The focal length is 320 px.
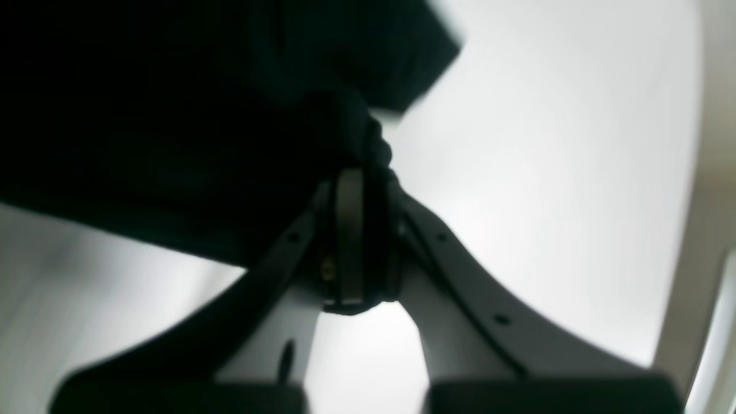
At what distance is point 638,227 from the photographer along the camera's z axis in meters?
0.399

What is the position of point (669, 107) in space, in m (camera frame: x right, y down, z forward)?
(0.403, -0.134, 0.416)

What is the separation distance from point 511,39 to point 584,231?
0.740 ft

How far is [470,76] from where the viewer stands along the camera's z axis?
295 millimetres

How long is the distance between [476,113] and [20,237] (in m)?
0.339

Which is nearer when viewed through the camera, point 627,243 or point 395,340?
point 395,340

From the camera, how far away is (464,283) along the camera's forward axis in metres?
0.067

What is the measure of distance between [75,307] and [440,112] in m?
0.296

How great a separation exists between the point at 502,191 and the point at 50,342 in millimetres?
358

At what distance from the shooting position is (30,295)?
17.5 cm

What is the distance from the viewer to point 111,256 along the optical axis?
187mm

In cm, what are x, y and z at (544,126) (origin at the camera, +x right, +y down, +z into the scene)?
(18.6, -8.6, 33.2)

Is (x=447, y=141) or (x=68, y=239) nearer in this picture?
(x=68, y=239)

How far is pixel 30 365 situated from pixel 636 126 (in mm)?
601

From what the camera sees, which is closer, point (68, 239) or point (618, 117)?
point (68, 239)

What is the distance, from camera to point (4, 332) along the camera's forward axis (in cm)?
17.2

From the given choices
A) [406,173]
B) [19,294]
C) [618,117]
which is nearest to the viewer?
[19,294]

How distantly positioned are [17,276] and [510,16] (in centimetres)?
43.2

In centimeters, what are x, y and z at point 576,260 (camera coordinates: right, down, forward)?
(23.5, 6.0, 35.4)

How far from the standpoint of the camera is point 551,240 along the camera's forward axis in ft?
1.111

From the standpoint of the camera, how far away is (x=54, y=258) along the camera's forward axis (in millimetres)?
178

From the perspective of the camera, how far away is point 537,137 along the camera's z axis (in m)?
0.329

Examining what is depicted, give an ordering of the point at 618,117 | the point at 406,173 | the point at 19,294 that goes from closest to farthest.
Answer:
the point at 19,294 < the point at 406,173 < the point at 618,117
